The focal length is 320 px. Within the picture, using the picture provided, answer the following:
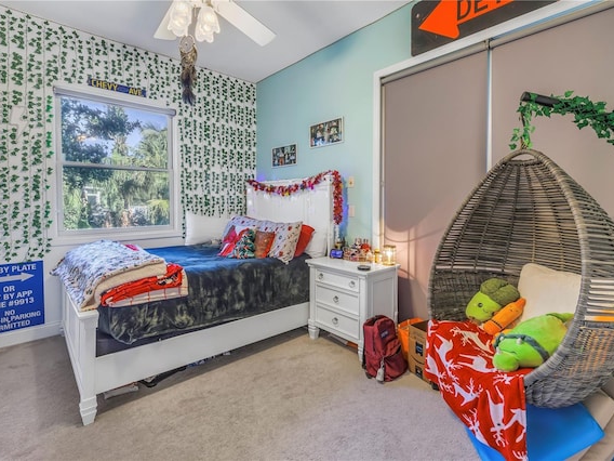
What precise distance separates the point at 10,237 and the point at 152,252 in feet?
3.67

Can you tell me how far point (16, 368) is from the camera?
2.39 metres

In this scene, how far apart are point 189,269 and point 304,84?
2456 millimetres

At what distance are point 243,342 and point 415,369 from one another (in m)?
1.28

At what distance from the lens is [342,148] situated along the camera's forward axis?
10.4 ft

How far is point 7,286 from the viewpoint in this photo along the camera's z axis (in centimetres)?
280

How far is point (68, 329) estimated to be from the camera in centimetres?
240

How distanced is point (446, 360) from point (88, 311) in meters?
1.86

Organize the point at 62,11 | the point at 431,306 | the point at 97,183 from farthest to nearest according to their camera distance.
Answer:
the point at 97,183
the point at 62,11
the point at 431,306

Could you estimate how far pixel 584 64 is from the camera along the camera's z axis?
70.8 inches

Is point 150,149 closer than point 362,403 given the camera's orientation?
No

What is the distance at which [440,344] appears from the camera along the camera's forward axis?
1488 mm

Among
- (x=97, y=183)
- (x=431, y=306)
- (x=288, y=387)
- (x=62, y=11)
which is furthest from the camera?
(x=97, y=183)

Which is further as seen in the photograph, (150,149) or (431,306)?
(150,149)

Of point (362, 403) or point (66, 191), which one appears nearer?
point (362, 403)

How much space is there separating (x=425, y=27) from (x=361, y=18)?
2.12 ft

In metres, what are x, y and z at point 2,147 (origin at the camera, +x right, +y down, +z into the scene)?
(-2.54, -0.69, 2.73)

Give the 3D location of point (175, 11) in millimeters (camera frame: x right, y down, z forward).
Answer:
(-789, -1319, 1938)

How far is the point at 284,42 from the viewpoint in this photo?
321 cm

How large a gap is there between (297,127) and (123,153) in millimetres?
1904

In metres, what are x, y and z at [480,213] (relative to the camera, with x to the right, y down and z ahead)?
(1.02, -0.10, 1.84)

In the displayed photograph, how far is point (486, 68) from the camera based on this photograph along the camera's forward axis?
7.18ft

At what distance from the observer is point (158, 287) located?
196cm
